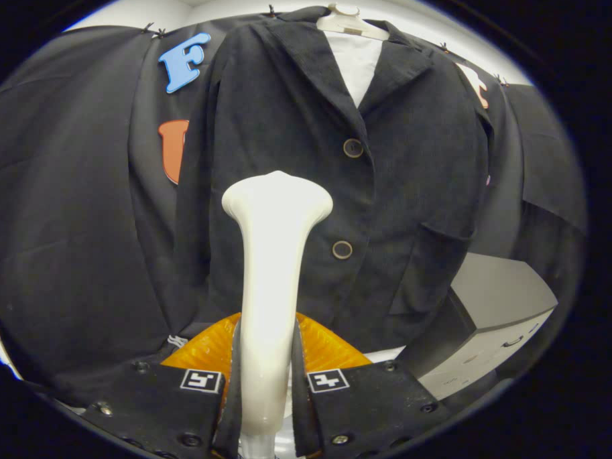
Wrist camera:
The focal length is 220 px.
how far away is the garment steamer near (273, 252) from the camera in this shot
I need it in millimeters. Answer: 128
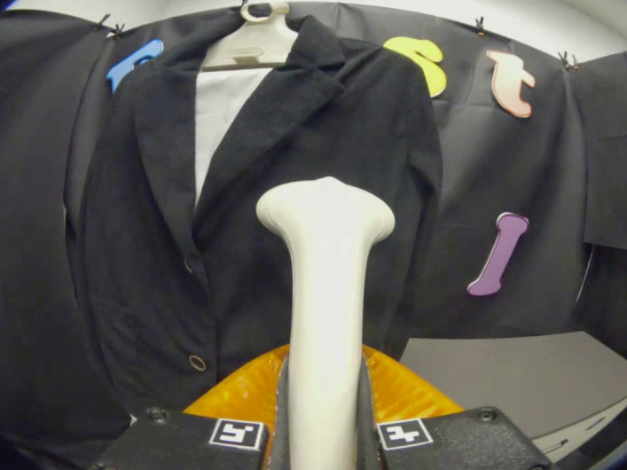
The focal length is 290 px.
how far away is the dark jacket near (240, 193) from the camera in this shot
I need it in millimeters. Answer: 258
